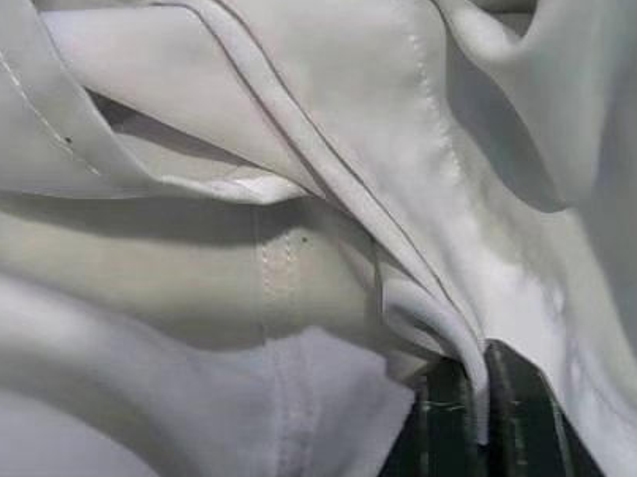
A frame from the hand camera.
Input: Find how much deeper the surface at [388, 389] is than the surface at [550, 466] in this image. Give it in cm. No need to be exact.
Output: roughly 3 centimeters
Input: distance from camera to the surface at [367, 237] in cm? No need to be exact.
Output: roughly 11 centimeters
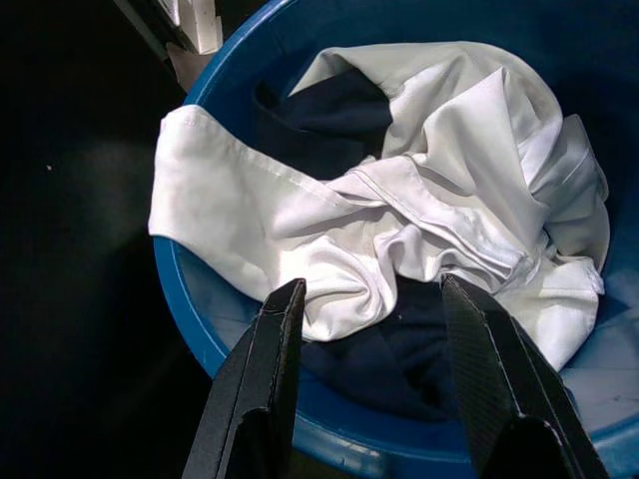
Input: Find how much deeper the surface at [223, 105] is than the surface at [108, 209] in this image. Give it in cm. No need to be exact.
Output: roughly 4 centimeters
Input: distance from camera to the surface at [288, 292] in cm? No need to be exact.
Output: roughly 10 centimeters
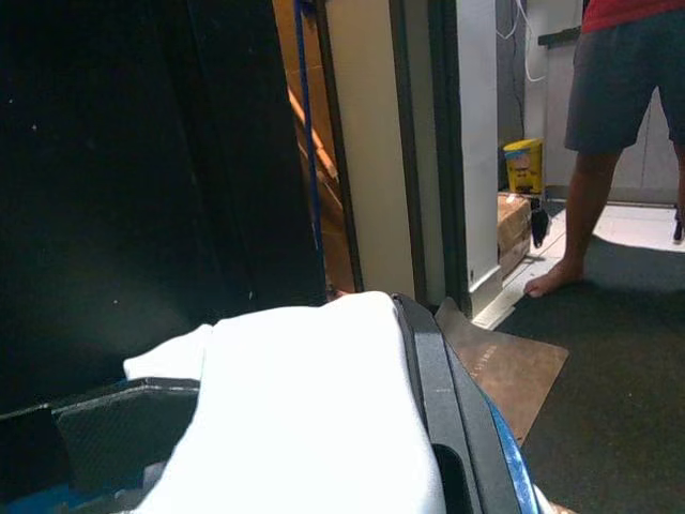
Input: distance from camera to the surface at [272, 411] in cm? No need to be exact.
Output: roughly 7 centimeters
